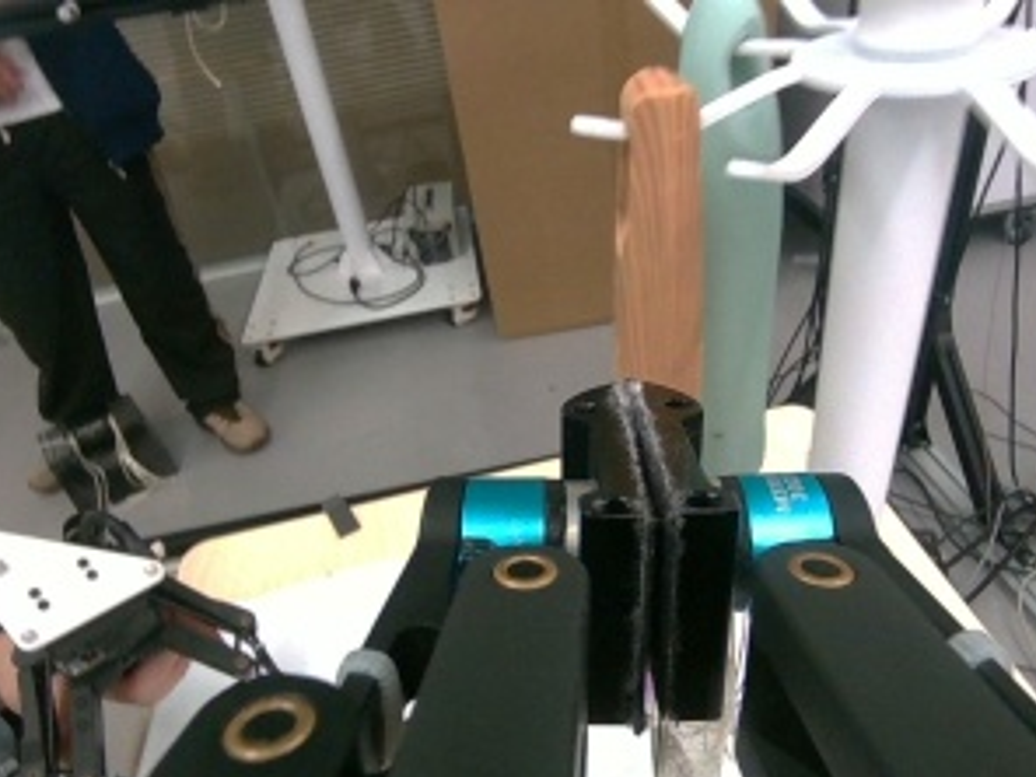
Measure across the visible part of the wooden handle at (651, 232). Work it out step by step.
Real size ≈ 1.6 cm
Edges: (617, 232), (701, 232)
Size in pixels = 701 − 617 = 84 px
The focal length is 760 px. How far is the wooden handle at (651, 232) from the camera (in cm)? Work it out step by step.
Depth = focal length × real size / size in pixels = 760 × 1.6 / 84 = 14.5 cm
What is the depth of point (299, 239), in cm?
250.2
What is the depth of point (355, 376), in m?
1.981
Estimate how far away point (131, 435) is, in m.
1.701
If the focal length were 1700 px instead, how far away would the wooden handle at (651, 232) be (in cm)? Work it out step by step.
Depth = focal length × real size / size in pixels = 1700 × 1.6 / 84 = 32.4 cm
